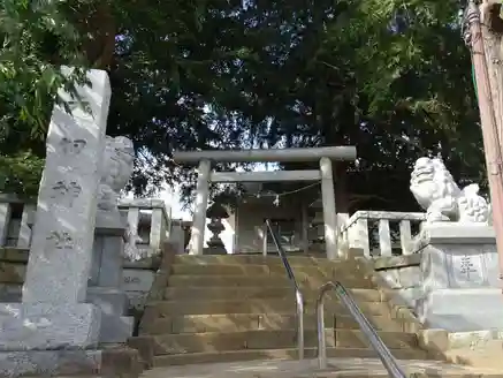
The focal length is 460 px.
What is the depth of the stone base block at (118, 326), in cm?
399.8
